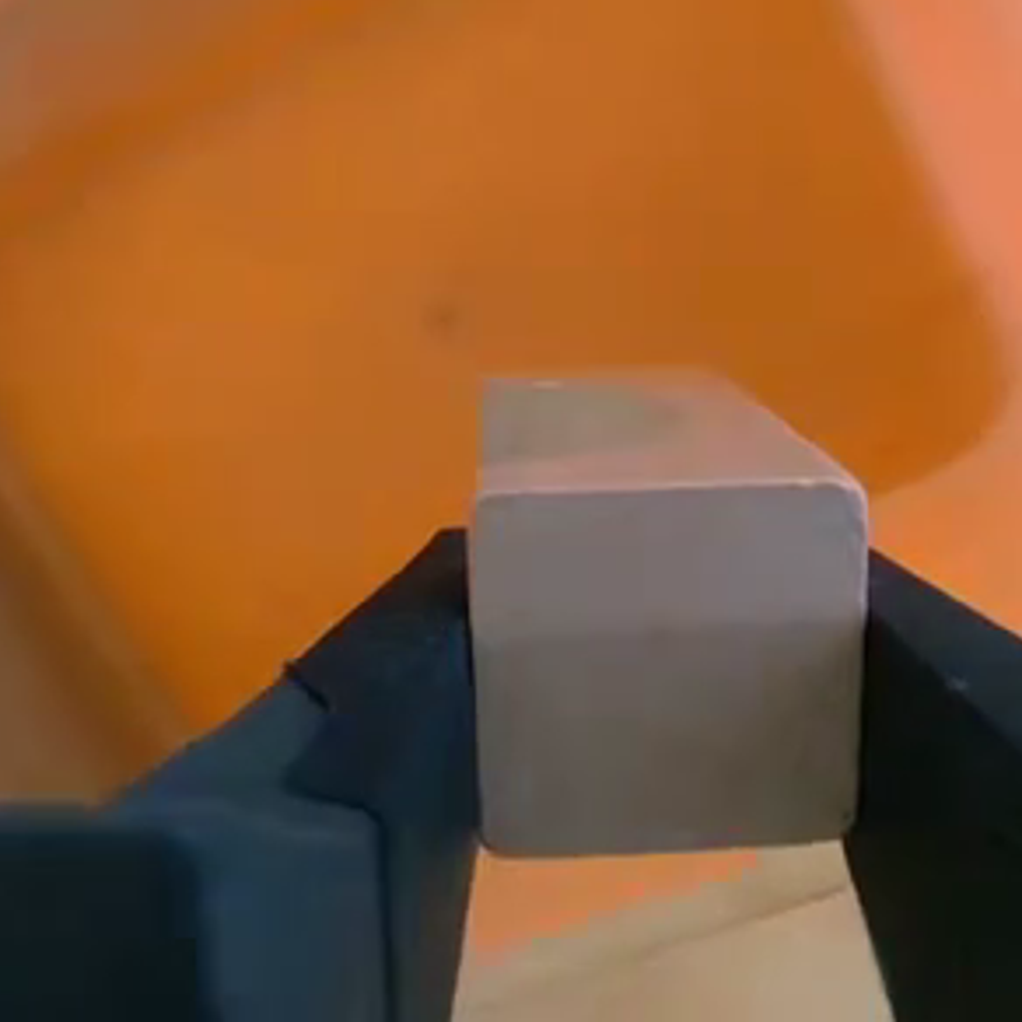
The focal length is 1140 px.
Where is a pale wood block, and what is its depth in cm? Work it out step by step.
Location: (670, 586)
Edge pixels: (470, 617), (866, 617)
Apparent size = 866 - 470 = 396 px
Real size ≈ 3.0 cm
Depth = focal length × real size / apparent size = 1140 × 3.0 / 396 = 8.6 cm
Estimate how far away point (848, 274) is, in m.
0.18
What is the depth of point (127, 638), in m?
0.21
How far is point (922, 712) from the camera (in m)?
0.08
